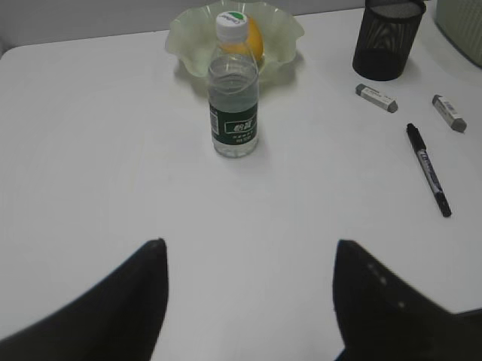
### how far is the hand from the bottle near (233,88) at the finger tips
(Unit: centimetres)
around 29.5 cm

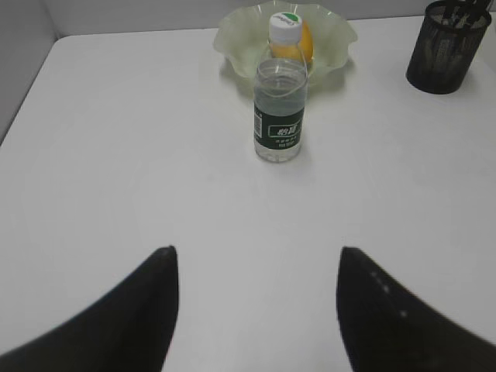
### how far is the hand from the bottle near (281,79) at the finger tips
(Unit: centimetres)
around 30.0 cm

